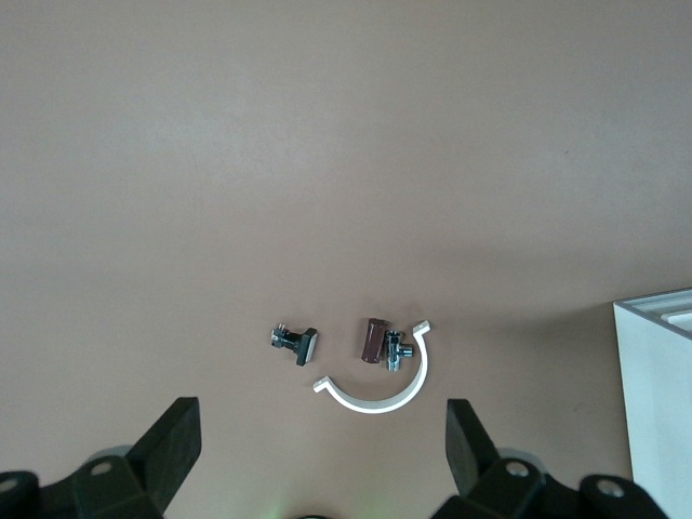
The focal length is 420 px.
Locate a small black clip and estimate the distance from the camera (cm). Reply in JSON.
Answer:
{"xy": [294, 341], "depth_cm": 62.5}

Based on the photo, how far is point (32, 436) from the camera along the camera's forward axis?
0.694m

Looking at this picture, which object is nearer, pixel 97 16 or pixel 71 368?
pixel 97 16

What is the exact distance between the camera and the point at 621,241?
59.3 centimetres

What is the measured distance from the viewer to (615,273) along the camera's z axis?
601 mm

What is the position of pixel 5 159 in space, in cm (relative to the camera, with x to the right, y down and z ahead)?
(-50.5, -15.4, 61.1)

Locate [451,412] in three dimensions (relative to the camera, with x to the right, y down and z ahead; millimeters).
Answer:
(36, 52, 146)

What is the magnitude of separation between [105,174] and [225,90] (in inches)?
8.58

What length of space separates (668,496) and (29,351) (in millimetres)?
961

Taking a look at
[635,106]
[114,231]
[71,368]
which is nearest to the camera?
[635,106]

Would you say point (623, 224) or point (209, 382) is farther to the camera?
point (209, 382)

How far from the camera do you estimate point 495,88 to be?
562 mm

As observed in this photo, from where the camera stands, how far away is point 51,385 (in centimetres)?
67.6

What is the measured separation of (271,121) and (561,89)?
1.300 ft

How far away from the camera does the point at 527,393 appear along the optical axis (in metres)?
0.640

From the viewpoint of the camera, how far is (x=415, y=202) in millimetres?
597

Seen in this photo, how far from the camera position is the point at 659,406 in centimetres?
53.5

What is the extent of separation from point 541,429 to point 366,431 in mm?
274
